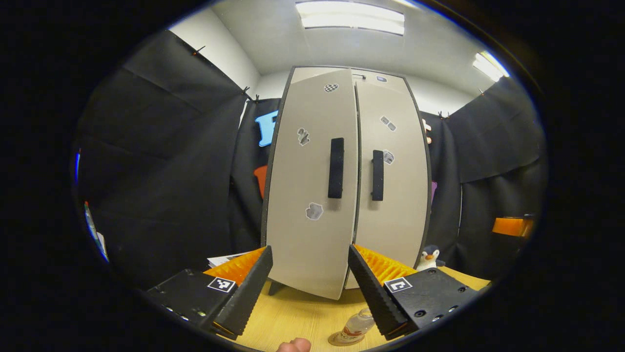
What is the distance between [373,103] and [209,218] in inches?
37.84

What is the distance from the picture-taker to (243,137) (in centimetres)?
101.0

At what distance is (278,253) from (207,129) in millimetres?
835

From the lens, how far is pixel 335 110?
374 mm

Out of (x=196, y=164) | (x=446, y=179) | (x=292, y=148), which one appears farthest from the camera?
(x=446, y=179)

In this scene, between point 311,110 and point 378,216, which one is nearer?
point 378,216

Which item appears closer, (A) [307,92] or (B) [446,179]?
(A) [307,92]

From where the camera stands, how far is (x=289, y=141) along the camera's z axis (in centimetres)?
40.9

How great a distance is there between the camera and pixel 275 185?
398mm

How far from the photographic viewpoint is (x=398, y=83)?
0.460m

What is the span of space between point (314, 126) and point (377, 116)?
175 mm

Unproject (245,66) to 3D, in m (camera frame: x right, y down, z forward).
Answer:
(-0.873, -1.668, 1.414)

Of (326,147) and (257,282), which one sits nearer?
(257,282)

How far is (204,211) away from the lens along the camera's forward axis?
692mm

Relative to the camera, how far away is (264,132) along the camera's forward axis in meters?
1.014

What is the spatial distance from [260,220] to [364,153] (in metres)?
0.815

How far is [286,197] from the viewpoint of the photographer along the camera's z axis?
0.382m

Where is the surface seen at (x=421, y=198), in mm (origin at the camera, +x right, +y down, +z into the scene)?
(303, 65, 352)

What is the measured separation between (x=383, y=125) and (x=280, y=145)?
0.942ft

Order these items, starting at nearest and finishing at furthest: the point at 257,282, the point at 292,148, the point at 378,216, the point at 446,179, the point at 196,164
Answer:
1. the point at 257,282
2. the point at 378,216
3. the point at 292,148
4. the point at 196,164
5. the point at 446,179

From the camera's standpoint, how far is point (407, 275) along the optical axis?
69mm

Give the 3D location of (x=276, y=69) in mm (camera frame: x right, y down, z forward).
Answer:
(-520, -1785, 1705)

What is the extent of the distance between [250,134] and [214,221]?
708 mm
